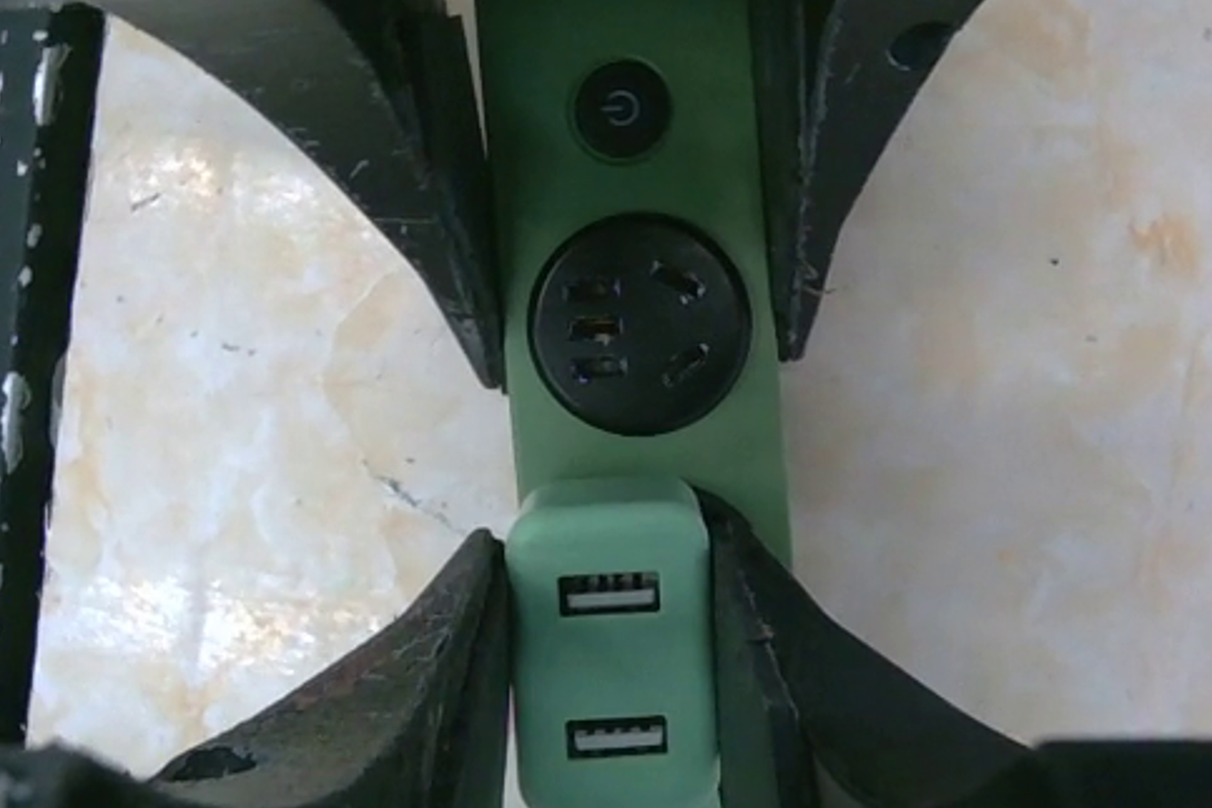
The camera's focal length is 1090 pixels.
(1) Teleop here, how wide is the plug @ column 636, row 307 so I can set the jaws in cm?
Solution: 3.5 centimeters
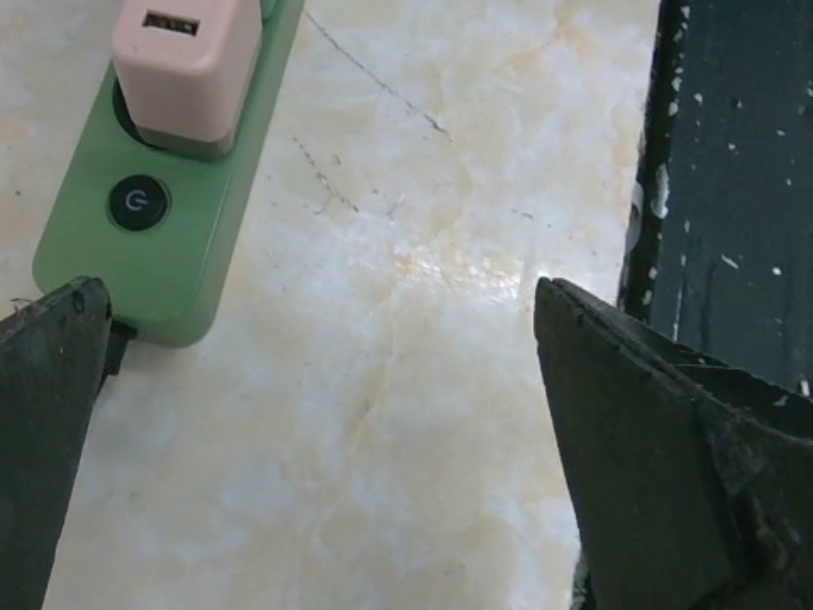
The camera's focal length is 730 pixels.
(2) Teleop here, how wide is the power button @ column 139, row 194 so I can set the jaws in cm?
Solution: 1.6 centimeters
